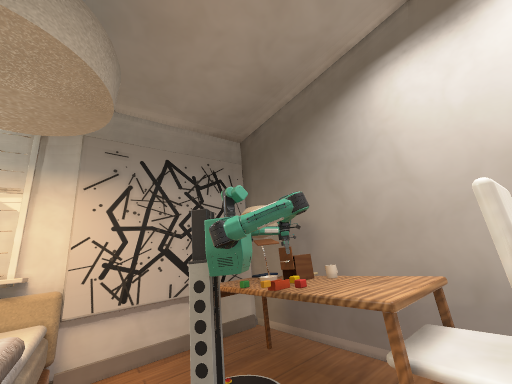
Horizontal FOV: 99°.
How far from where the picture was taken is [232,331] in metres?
2.937

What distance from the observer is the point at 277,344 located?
8.083 ft

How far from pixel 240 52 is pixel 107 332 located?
125.91 inches

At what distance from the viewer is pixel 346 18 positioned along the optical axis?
206.0 centimetres

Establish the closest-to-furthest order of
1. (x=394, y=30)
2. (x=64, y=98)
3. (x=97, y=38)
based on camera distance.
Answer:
(x=97, y=38), (x=64, y=98), (x=394, y=30)

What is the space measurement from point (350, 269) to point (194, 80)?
8.775 ft

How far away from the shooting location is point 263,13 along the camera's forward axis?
1.940 metres

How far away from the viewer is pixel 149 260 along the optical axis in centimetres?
258.2

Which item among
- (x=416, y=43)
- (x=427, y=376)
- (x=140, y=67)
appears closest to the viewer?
(x=427, y=376)

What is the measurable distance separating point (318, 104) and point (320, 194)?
1.099 metres

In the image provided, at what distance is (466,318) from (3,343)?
266.9 centimetres

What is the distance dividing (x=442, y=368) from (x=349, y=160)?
1784 millimetres

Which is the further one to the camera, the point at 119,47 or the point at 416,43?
the point at 119,47

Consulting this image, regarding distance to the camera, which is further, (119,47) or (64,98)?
(119,47)

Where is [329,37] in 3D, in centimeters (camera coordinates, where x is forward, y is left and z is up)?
(222.8, -74.2, 156.0)

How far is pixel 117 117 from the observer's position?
2.937 metres

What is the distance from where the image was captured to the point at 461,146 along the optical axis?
1.590 meters

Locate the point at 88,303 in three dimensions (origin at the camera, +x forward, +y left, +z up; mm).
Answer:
(2165, 1644, -1094)

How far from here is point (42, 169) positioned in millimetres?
2335

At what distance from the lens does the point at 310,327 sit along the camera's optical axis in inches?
98.57

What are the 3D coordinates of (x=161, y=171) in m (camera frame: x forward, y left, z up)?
(2.965, 1.270, 0.275)

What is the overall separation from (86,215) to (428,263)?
3.211m

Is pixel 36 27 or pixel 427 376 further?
pixel 36 27
